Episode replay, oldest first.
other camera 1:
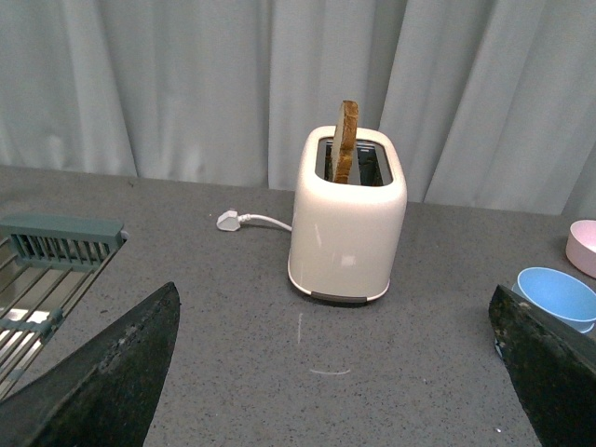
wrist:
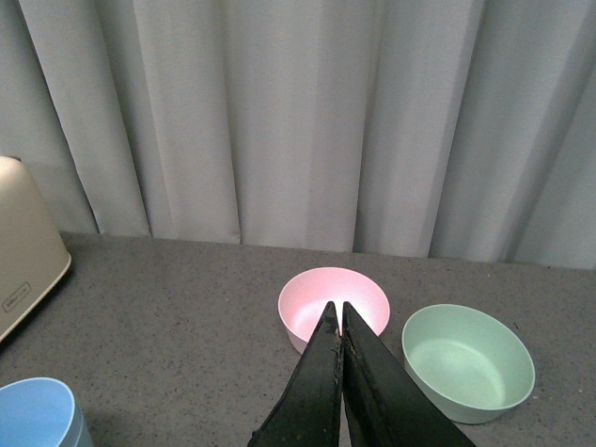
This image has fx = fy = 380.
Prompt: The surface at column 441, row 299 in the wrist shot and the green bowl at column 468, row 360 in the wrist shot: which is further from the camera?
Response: the surface at column 441, row 299 in the wrist shot

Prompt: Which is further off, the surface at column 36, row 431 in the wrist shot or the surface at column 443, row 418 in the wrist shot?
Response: the surface at column 36, row 431 in the wrist shot

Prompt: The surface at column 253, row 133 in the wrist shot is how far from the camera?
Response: 48.8 centimetres

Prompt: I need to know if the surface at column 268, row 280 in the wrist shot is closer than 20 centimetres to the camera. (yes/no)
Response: no

